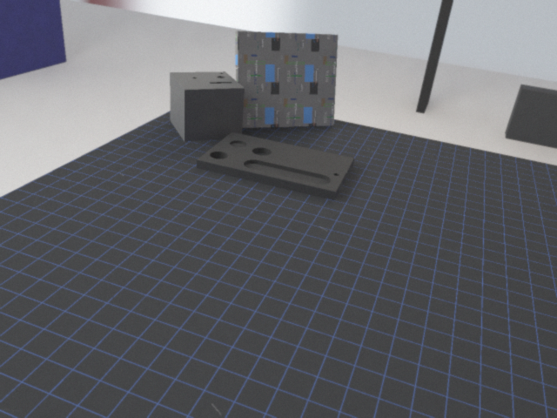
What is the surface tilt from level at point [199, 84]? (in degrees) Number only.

0

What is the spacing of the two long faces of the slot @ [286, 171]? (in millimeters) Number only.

25

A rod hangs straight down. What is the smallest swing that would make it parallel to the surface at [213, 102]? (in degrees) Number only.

0

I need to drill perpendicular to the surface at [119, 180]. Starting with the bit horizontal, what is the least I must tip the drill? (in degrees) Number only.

90

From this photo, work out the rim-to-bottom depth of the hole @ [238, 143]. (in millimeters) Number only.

3

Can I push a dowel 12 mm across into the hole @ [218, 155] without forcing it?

Yes.

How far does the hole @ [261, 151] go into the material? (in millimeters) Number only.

7

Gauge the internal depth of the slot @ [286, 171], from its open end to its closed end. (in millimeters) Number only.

5

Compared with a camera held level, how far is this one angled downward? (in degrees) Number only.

29

